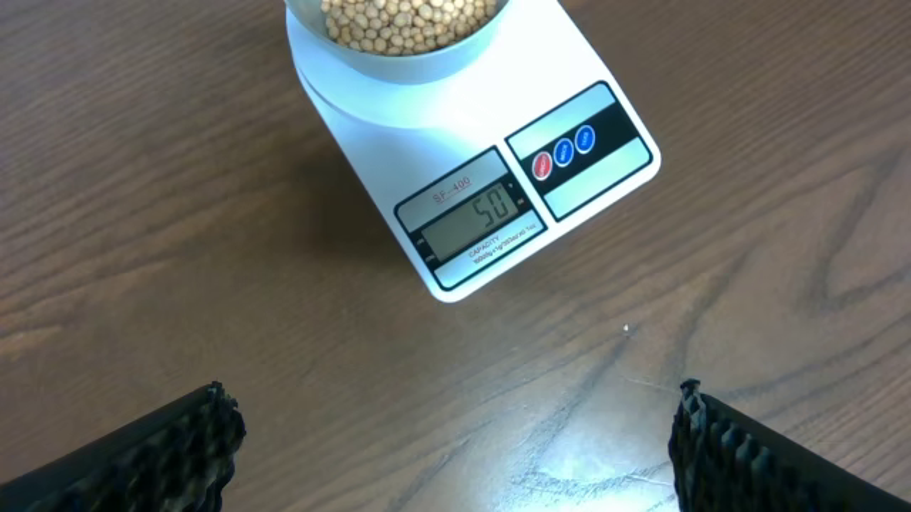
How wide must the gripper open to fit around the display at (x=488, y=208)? About 0.8 inches.
